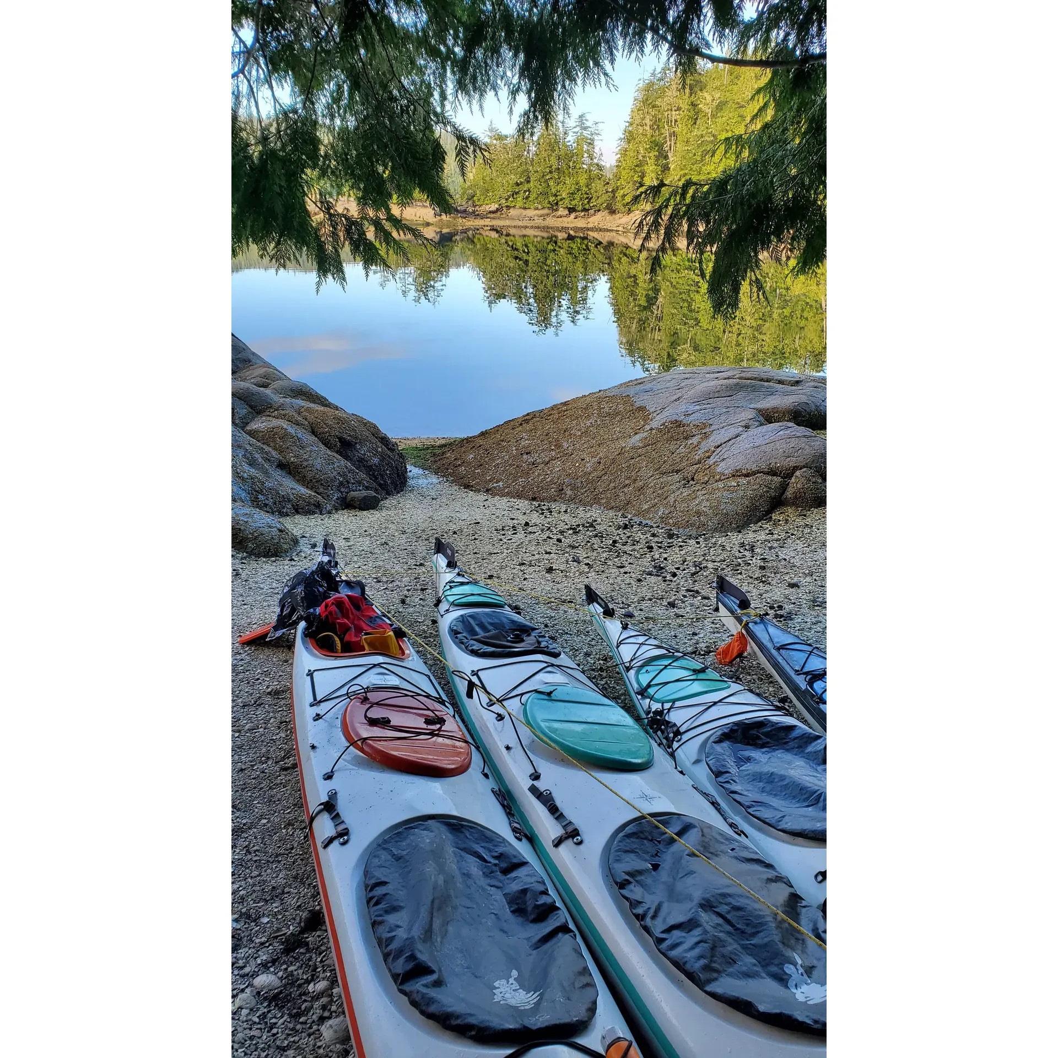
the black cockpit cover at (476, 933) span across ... 0.37 meters.
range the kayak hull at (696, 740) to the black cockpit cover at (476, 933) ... 1.04 meters.
